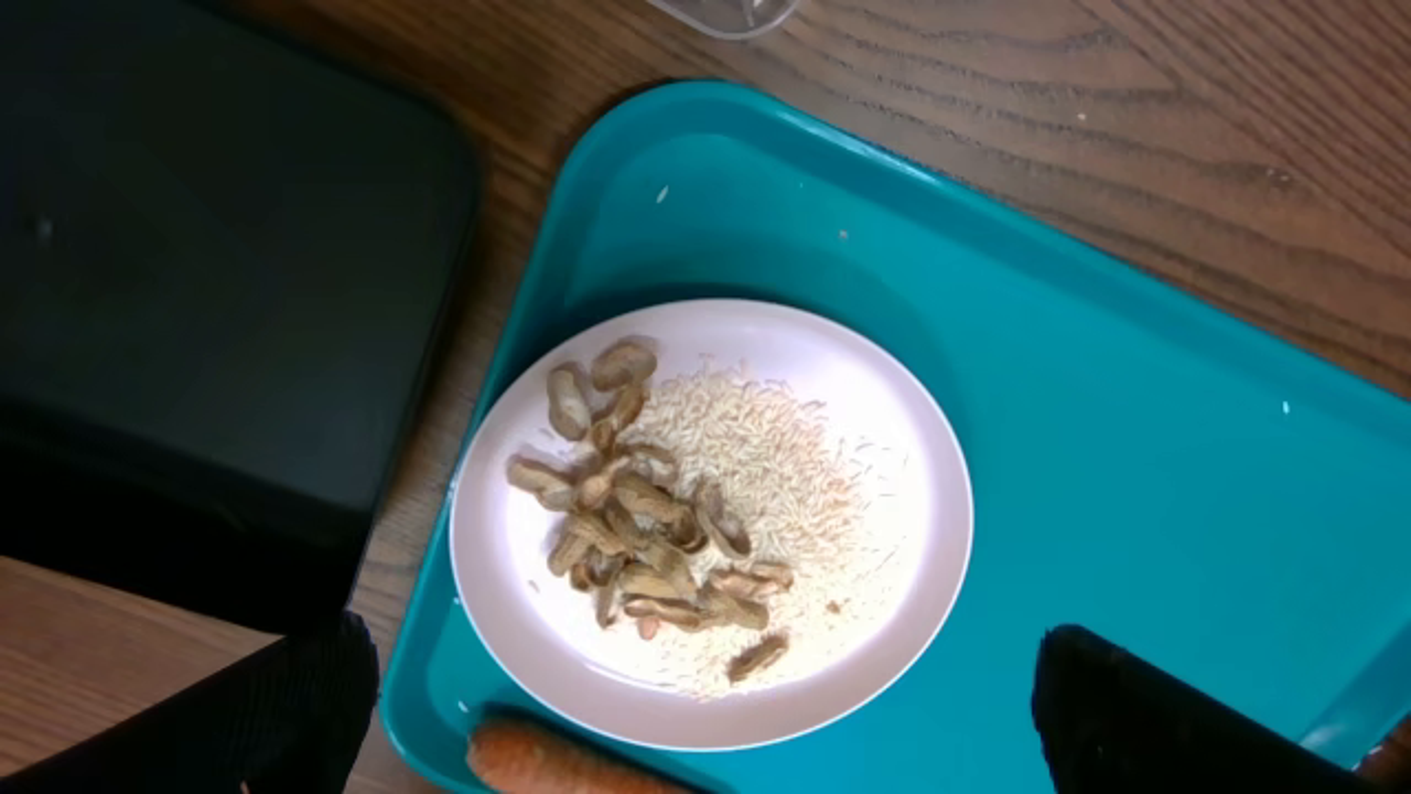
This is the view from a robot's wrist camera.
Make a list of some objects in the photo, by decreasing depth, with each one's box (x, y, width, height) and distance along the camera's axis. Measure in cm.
- white plate: [450, 300, 522, 450]; 27.9 cm
- teal tray: [381, 82, 1030, 712]; 27.7 cm
- white rice: [595, 366, 313, 333]; 26.2 cm
- black plastic case: [0, 0, 478, 631]; 22.9 cm

